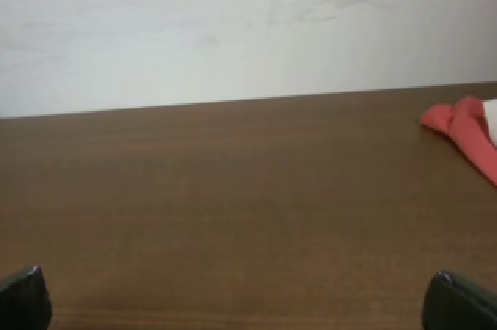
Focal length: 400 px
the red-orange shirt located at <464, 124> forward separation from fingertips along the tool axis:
34.4cm.
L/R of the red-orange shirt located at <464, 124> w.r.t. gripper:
Right.
